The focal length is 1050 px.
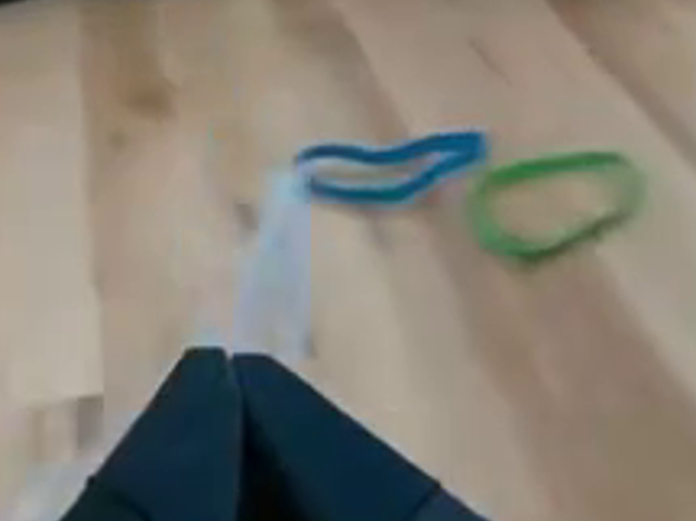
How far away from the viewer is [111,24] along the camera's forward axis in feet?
1.759

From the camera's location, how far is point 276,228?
39.6 cm

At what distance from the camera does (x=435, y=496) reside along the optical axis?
77 mm

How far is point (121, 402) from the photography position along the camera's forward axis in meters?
0.331

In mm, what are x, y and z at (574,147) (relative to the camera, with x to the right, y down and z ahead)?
(84, -44, 426)

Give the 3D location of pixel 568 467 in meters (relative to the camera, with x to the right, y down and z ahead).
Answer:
(0.058, 0.057, 0.307)

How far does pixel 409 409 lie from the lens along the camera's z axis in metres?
0.325

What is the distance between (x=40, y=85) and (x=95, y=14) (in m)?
0.075

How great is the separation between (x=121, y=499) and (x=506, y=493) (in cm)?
24.2

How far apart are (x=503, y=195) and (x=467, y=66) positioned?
9.6 cm

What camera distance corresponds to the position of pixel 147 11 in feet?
1.793

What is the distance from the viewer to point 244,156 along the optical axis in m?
0.434

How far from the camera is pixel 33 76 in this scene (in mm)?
502

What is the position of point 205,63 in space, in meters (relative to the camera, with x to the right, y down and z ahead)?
(-0.069, -0.095, 0.498)

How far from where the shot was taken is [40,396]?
0.334 metres

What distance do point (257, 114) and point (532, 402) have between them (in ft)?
0.632

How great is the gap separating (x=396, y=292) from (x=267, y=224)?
0.061 m
